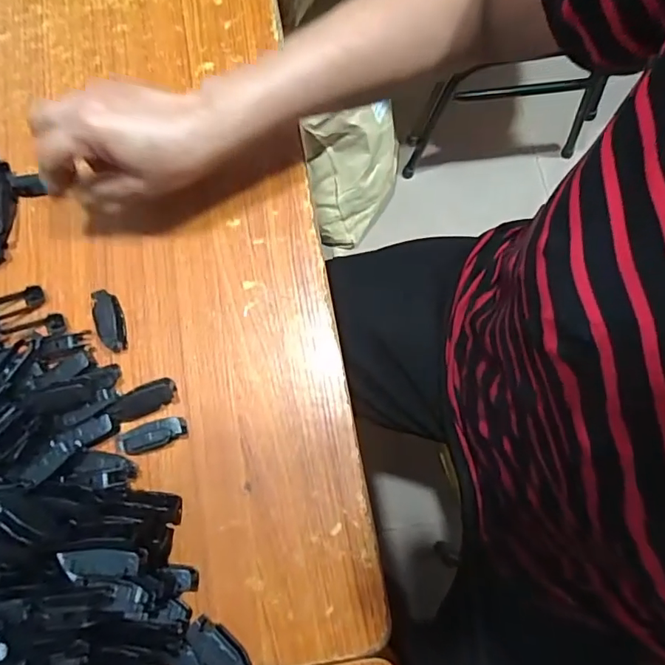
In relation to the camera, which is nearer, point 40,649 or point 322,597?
point 40,649

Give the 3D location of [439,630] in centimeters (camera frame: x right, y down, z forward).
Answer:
(11.6, 32.3, 52.1)

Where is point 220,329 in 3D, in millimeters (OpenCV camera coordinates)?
(-89, -2, 383)

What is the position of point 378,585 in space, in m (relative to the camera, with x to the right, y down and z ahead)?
(0.032, 0.177, 0.335)

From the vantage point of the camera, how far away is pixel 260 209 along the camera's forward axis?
0.403 meters

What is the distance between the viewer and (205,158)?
0.334m

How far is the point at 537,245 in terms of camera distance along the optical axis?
272 millimetres

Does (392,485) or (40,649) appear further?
(392,485)

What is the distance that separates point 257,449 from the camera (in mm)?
361

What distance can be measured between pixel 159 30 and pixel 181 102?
18.2 centimetres

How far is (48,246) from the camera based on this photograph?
40.9cm

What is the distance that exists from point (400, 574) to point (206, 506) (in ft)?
1.986

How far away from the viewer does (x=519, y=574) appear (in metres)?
0.421

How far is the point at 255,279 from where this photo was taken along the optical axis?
391mm

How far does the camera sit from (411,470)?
91.3 cm

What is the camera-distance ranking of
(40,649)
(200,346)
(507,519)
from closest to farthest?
(40,649) → (200,346) → (507,519)

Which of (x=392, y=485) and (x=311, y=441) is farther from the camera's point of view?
(x=392, y=485)

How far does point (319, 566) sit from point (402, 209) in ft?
2.793

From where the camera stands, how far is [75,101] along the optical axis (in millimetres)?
317

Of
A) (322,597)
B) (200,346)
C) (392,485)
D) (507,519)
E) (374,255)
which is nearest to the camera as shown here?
(322,597)

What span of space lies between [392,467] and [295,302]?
24.40 inches

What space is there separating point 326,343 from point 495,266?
0.182 m

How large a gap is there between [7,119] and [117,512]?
0.366 m
